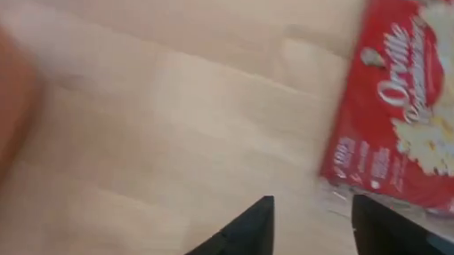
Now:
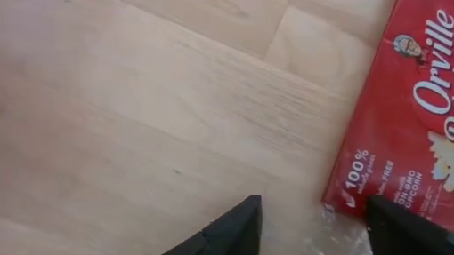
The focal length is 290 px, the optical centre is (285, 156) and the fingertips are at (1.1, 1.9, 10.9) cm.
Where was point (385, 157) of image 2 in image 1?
[362, 141]
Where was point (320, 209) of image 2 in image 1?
[319, 180]
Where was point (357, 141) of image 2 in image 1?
[340, 131]
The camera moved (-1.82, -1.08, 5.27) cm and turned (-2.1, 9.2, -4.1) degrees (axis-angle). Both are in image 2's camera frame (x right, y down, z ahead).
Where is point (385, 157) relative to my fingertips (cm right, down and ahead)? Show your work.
Match in image 1: (362, 141)
Lens distortion: small
Without the rotation = (362, 141) rotated by (2.1, -9.2, 4.1) degrees = (315, 135)
Disparity in x = 315 - 385 = -70 px
Pixels from centre = 315 - 285 = 30 px
Depth = (focal length * move right - pixels from centre * move ahead) / disparity = (290 * (-1.82) - 30 * 5.27) / (-70) = (-527.8 - 158.1) / (-70) = -685.9 / (-70) = 9.8 cm
Right of the camera = (x - centre x) * depth / focal length = (385 - 285) * 9.8 / 290 = 3.4 cm
Down from the camera = (y - centre y) * depth / focal length = (157 - 156) * 9.8 / 290 = 0.0 cm
Offset = (right, down, depth) - fingertips = (3.4, 0.0, 9.8) - (1.1, 1.9, 10.9) = (2.3, -1.9, -1.1) cm
Is that point where the fingertips would close? no
